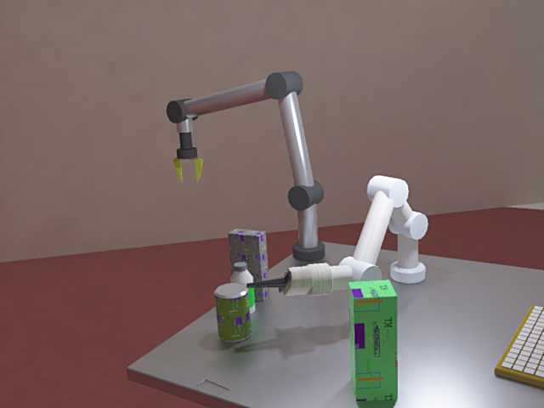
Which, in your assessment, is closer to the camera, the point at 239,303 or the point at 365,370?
the point at 365,370

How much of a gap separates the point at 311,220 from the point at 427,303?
17.35 inches

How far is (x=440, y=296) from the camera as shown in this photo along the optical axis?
1.320m

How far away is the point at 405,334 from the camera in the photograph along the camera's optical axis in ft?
3.781

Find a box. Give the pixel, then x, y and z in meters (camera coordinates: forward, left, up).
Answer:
(251, 255), at (1.331, 0.052, -0.127)

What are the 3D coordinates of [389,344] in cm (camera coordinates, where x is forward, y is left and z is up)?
(91.1, -20.0, -23.9)

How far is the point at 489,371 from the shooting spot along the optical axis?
1004mm

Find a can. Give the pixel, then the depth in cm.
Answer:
(233, 312), 114.5 cm

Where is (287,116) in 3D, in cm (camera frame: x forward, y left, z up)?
(153.3, -4.5, 24.9)

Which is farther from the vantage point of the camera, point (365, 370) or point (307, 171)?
point (307, 171)

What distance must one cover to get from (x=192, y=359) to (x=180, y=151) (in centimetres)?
88.2

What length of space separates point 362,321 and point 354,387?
0.144m

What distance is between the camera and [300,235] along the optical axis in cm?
161.0

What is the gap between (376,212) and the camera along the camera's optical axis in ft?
4.143

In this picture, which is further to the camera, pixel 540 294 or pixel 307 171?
pixel 307 171

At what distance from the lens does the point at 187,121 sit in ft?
5.916

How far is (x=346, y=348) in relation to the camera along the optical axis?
3.656ft

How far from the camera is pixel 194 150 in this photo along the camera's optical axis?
1.834m

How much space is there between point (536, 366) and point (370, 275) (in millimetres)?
353
